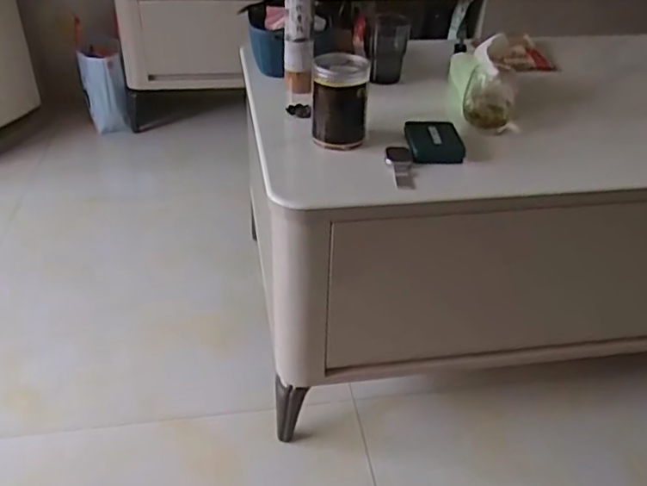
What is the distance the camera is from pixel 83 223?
163.7 centimetres

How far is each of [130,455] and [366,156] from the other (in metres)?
0.624

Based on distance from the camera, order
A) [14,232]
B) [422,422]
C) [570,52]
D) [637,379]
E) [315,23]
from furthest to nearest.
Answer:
[570,52], [14,232], [637,379], [422,422], [315,23]

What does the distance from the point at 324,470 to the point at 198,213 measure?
3.009 ft

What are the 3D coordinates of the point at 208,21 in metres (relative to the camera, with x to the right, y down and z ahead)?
(-0.367, -0.705, 1.957)

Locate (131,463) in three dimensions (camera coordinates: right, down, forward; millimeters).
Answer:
(-317, 362, 1011)

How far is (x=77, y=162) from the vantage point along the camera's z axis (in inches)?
83.23

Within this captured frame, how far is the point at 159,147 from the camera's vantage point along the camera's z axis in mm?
2172

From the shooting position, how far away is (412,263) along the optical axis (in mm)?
1361

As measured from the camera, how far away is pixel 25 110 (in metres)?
2.036

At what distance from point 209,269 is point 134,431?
2.123 feet

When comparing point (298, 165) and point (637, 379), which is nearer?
point (298, 165)

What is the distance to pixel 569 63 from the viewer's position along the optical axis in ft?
5.747

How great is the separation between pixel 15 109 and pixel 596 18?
191.7 centimetres

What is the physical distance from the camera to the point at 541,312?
129.8 centimetres

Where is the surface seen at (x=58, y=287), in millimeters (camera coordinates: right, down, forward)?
(-633, 106, 1466)

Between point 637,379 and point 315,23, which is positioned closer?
point 315,23

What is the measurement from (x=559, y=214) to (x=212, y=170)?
1362mm

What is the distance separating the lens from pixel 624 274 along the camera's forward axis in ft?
3.795

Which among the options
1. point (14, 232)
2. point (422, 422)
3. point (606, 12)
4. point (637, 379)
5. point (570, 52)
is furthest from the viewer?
point (606, 12)

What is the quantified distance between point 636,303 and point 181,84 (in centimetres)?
153.0

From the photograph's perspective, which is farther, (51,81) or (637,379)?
(51,81)

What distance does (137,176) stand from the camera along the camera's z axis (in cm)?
220.0
